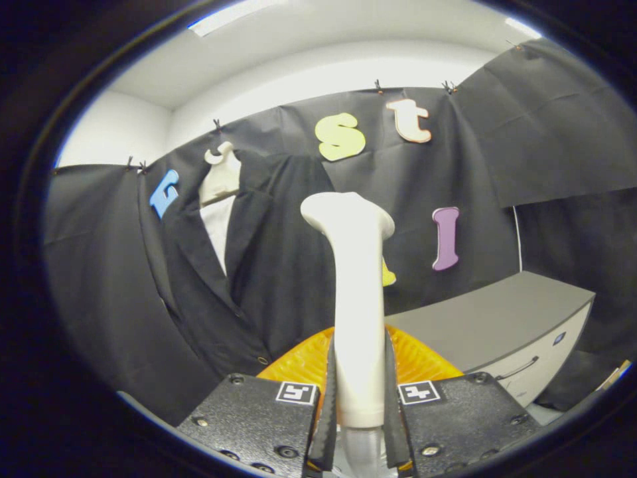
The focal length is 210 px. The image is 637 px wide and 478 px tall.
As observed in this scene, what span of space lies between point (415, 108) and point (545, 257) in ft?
3.114

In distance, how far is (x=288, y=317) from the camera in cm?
32.8

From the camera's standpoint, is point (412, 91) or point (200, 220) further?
point (412, 91)

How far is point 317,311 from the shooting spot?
12.73 inches

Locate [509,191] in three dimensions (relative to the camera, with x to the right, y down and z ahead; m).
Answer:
(0.736, -0.229, 0.572)

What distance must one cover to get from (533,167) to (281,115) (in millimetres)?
1082

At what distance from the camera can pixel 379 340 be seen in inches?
4.05

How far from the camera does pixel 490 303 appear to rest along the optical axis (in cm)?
37.0

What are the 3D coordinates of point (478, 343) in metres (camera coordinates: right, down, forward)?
(0.276, 0.223, 0.259)

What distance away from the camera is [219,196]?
36.6 cm

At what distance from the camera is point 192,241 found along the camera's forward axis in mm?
354

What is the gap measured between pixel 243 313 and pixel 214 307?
0.068 meters

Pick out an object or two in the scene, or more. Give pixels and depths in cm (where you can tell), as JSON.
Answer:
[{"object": "dark jacket", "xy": [251, 265], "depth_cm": 34.5}, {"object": "grey-topped cabinet", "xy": [496, 318], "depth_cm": 30.0}, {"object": "white hanger", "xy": [221, 176]}, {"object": "white garment steamer", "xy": [355, 285], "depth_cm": 12.9}]

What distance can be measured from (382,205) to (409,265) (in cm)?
28.9

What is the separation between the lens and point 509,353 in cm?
18.7

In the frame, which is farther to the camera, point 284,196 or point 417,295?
point 417,295

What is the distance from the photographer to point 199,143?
0.880 meters
